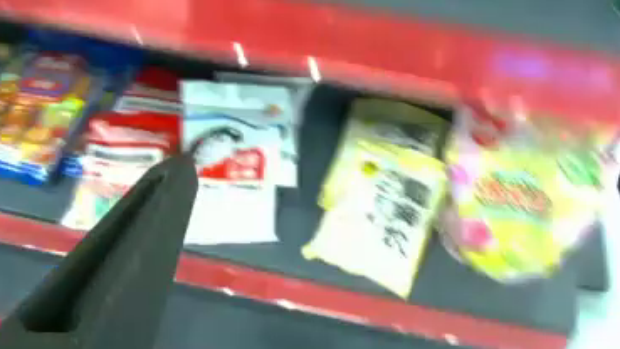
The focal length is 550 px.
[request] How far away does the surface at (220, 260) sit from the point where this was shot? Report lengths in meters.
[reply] 0.684
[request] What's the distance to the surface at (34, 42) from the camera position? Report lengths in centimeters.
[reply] 85.0
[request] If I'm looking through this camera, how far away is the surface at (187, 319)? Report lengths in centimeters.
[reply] 105.4
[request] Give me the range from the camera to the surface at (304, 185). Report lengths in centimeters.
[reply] 73.8
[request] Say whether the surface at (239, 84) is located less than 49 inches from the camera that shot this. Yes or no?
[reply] Yes
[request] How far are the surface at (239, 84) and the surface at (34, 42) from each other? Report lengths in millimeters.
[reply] 327
